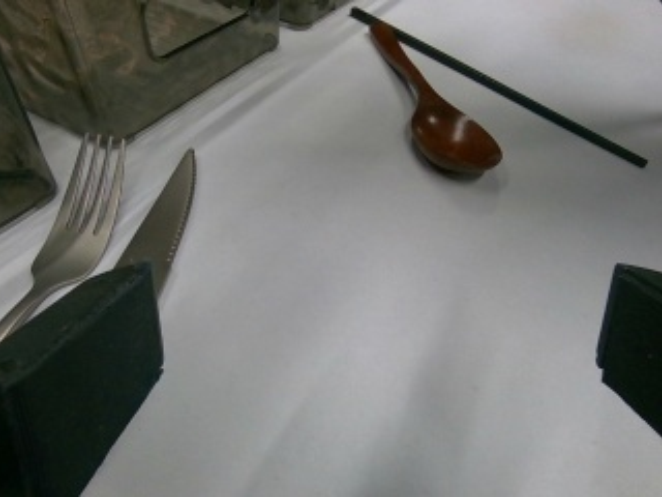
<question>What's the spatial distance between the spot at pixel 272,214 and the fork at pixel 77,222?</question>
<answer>80mm</answer>
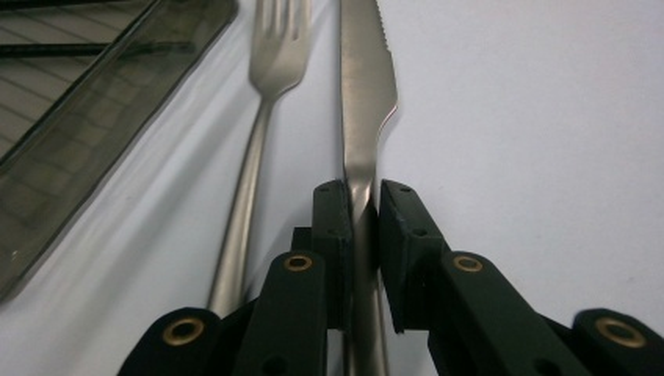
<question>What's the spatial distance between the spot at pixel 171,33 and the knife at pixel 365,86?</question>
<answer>74mm</answer>
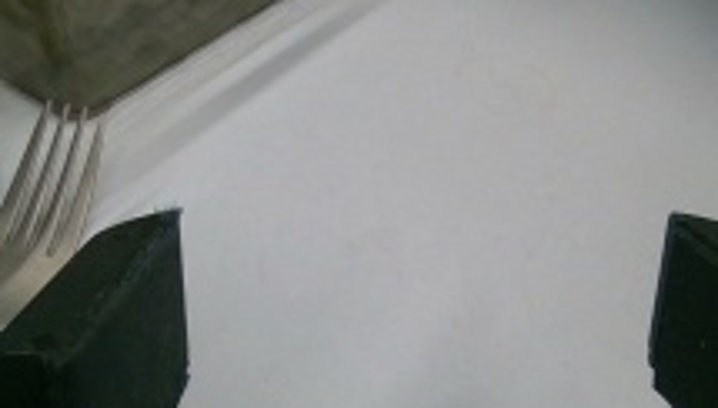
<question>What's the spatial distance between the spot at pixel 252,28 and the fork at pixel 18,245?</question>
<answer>131mm</answer>
